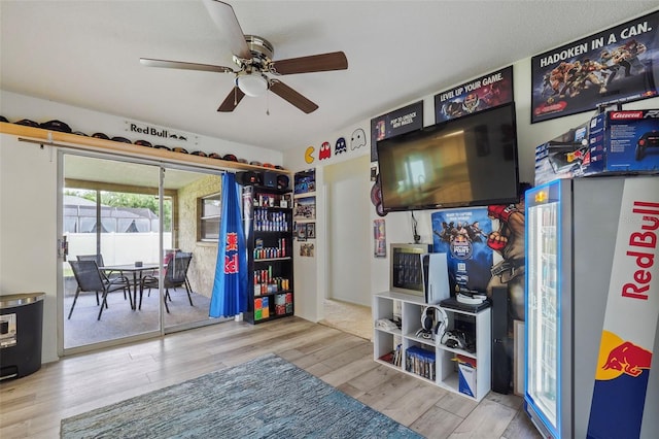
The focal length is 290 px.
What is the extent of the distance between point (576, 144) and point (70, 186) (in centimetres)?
455

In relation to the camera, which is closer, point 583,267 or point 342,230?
point 583,267

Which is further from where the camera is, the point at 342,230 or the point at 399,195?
the point at 342,230

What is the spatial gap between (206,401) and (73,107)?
3307 millimetres

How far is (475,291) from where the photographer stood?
8.34 ft

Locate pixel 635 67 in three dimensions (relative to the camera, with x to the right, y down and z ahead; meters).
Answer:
(1.93, -0.96, 1.84)

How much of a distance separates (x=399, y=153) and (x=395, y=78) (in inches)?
25.6

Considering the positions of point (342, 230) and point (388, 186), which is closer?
point (388, 186)

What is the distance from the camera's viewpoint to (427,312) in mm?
2668

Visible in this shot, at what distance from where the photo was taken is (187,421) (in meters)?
2.01

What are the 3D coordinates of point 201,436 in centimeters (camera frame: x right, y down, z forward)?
(-82, 139, 188)

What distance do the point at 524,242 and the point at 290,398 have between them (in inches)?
84.8

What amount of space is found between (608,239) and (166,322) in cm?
445

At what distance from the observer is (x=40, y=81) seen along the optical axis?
263 cm

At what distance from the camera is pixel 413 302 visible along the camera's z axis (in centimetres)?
252

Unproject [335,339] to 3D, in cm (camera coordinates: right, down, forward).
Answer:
(7, 144, 352)

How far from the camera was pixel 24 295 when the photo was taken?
2.76 m

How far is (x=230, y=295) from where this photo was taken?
13.3 ft

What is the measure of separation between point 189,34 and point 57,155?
7.36 ft

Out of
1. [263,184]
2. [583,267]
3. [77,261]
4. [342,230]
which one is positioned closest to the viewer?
[583,267]

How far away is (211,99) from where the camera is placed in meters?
2.98

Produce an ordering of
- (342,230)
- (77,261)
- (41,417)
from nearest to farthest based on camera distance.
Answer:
1. (41,417)
2. (77,261)
3. (342,230)

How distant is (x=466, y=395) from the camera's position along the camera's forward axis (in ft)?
7.47
